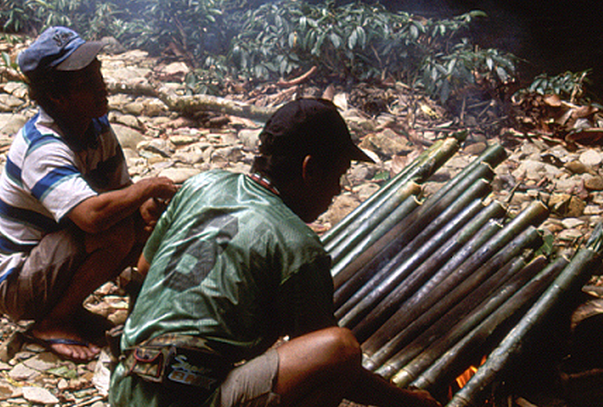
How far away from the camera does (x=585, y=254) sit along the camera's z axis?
2.90 meters

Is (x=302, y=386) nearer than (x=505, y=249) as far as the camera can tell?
Yes

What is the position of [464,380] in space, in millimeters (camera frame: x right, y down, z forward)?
(599, 653, 2814)

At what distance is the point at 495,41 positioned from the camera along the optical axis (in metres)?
8.99

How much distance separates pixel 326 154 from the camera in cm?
231

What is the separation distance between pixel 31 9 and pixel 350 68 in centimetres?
337

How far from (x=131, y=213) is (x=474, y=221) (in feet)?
4.69

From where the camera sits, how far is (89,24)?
26.0 ft

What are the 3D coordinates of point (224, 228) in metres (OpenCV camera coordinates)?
(-0.21, 0.07, 2.18)

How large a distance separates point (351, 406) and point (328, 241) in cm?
96

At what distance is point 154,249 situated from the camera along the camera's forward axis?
2.58m

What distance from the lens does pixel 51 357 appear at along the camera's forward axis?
10.8ft

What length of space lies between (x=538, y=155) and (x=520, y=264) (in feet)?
9.14

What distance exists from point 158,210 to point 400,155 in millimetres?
2701

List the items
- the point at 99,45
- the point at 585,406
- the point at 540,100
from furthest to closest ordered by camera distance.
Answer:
the point at 540,100 > the point at 99,45 > the point at 585,406

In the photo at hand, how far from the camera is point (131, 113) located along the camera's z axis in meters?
6.11

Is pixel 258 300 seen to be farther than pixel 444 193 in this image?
No

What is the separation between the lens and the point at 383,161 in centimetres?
543

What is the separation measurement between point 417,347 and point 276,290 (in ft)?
2.98

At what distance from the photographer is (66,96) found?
3191 mm

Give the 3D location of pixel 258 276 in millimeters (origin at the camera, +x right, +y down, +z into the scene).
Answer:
(-119, 205, 2178)

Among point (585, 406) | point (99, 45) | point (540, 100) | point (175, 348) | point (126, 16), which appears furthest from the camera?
point (126, 16)

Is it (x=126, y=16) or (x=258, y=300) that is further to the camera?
(x=126, y=16)
